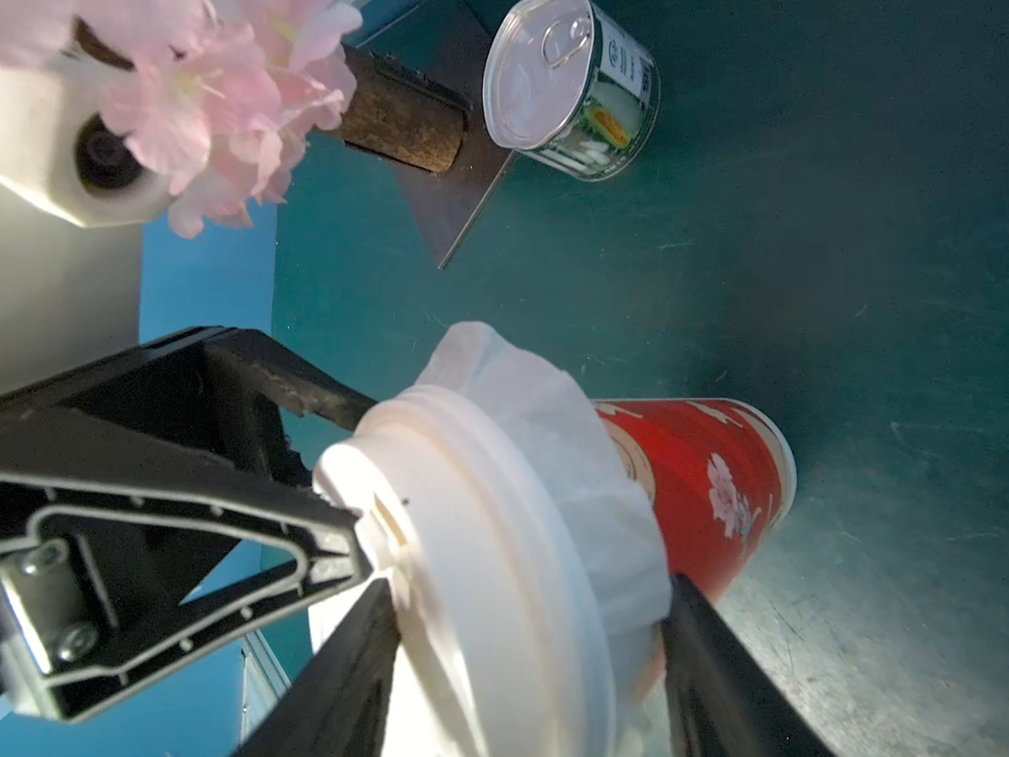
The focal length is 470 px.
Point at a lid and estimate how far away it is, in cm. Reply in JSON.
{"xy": [542, 48], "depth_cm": 23.6}
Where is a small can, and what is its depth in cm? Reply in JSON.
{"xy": [570, 94], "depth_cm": 22.3}
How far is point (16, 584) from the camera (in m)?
0.101
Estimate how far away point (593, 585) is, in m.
0.081
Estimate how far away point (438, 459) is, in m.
0.087
